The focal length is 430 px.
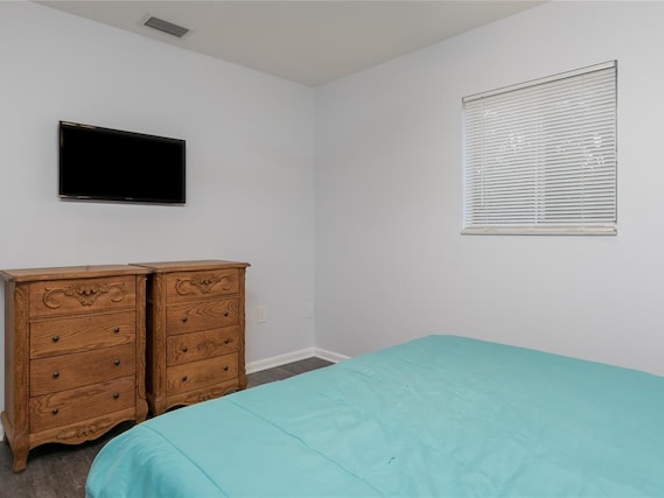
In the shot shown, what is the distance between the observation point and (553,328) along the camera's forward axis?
2.47m

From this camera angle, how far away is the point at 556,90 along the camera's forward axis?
2.47 meters

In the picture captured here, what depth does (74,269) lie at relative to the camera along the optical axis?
2342mm

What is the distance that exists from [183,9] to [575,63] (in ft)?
7.43

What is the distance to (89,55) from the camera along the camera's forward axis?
8.74ft

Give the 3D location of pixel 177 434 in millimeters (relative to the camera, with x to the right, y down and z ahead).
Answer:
(-392, 473, 1096)

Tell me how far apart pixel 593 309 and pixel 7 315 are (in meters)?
3.14

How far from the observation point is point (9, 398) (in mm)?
2205

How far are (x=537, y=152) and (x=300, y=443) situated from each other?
2259 mm

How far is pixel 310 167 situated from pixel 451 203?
1487mm

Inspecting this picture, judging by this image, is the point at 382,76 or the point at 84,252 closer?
the point at 84,252

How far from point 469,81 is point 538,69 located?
17.5 inches

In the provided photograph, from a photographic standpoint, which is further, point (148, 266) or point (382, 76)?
point (382, 76)

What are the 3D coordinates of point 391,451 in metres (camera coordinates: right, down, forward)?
(0.14, 0.48, 1.01)

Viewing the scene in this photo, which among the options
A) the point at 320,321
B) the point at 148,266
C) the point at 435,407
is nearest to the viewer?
the point at 435,407

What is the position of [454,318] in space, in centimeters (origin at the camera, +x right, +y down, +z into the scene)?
(84, 48, 294)

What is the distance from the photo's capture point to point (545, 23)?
97.1 inches

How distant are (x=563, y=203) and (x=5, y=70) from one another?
3220mm

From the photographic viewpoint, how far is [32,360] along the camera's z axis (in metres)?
2.08

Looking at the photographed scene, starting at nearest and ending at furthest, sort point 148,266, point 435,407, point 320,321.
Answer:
point 435,407 < point 148,266 < point 320,321

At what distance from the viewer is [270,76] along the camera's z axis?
11.9ft

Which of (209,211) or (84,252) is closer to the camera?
(84,252)

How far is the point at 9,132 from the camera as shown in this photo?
240 centimetres
